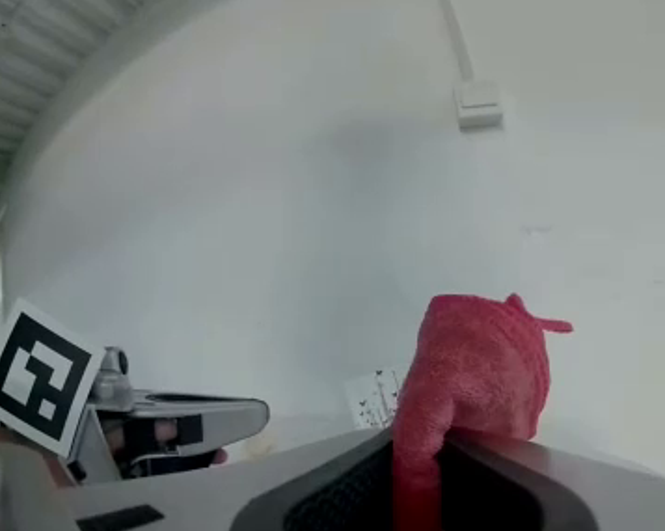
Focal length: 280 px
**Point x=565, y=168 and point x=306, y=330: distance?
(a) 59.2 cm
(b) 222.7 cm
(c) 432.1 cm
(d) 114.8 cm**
(a) 59.2 cm

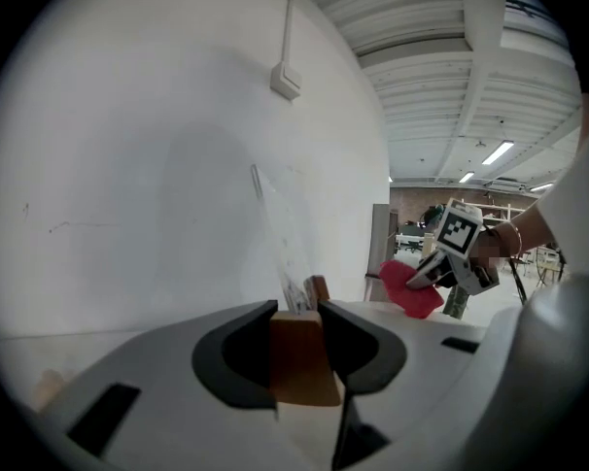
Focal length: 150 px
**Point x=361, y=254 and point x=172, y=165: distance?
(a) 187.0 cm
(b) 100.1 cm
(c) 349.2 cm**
(b) 100.1 cm

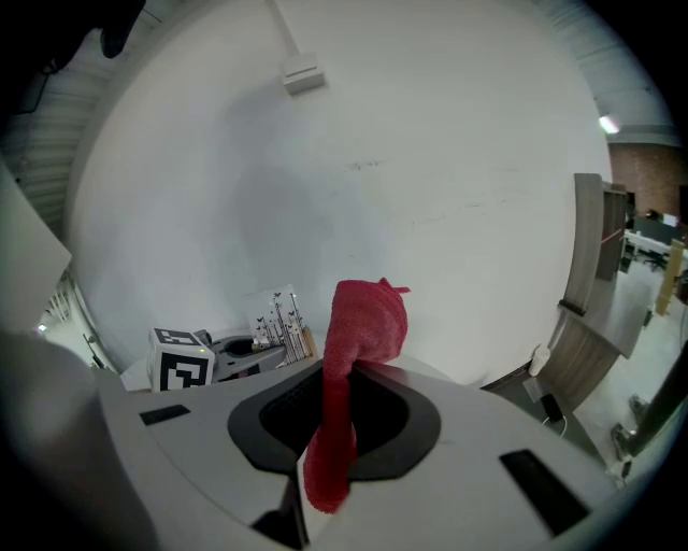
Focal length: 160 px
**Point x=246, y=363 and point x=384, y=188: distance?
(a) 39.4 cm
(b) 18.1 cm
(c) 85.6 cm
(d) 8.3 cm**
(a) 39.4 cm

